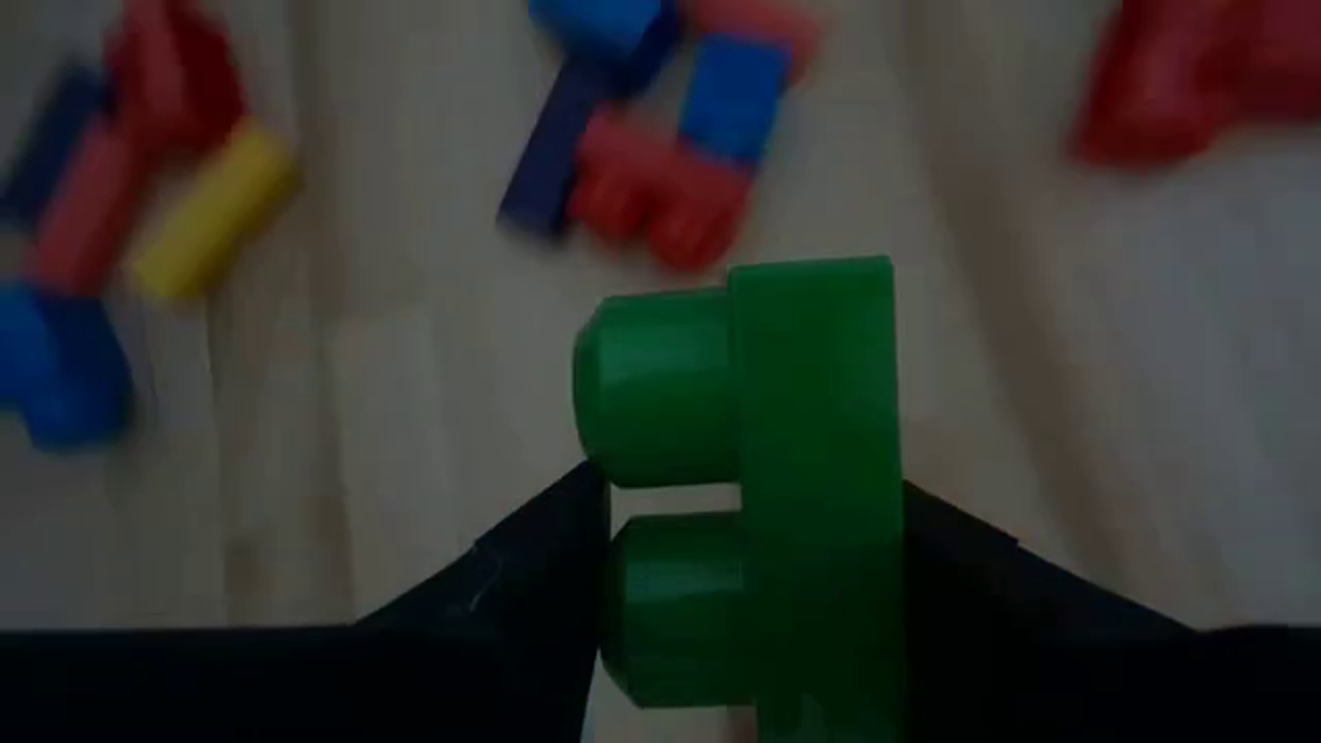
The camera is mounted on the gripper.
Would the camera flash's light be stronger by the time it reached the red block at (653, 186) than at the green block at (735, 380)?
No.
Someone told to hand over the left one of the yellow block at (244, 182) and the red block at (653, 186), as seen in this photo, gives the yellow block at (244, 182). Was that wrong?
No.
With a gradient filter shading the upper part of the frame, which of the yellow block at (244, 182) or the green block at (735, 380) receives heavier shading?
The yellow block.
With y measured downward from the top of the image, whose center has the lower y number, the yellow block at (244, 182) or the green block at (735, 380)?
The yellow block.
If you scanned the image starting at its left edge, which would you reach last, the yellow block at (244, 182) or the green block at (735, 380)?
The green block.
